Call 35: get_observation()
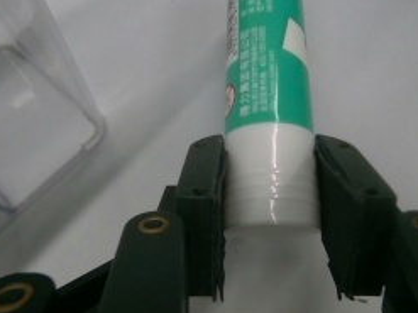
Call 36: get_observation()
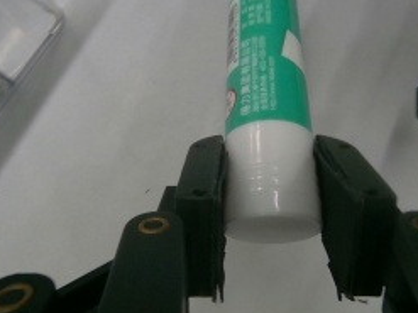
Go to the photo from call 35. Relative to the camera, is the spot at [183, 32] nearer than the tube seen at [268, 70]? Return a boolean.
False

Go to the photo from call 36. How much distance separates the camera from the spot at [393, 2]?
180 mm

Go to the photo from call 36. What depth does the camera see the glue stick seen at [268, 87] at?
87 mm

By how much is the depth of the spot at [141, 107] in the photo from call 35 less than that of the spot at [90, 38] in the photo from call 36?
37 mm

